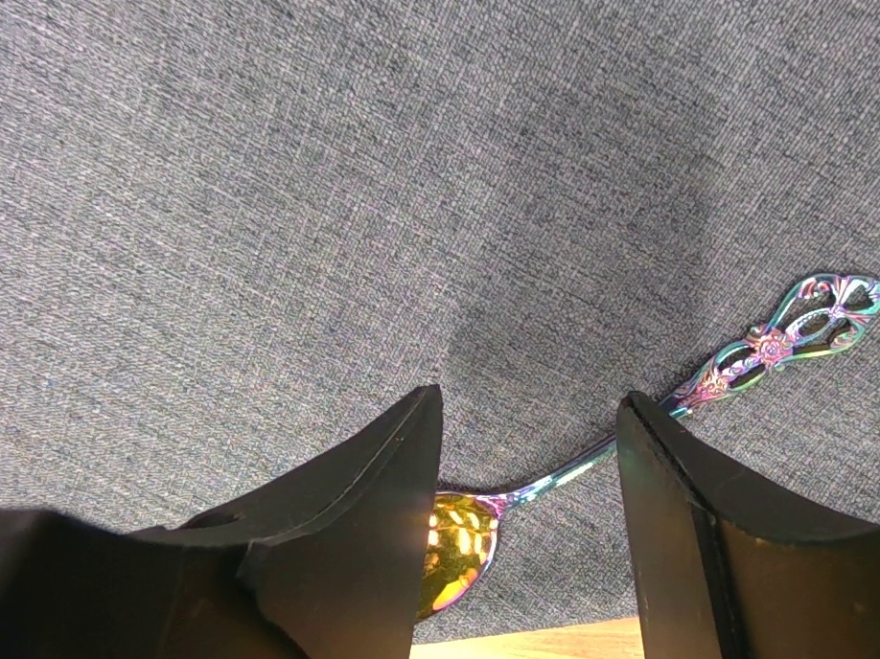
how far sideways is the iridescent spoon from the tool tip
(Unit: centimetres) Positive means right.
+6.9
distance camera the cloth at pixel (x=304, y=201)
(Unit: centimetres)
14.9
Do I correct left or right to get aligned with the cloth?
left
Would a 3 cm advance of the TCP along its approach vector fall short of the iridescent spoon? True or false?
false
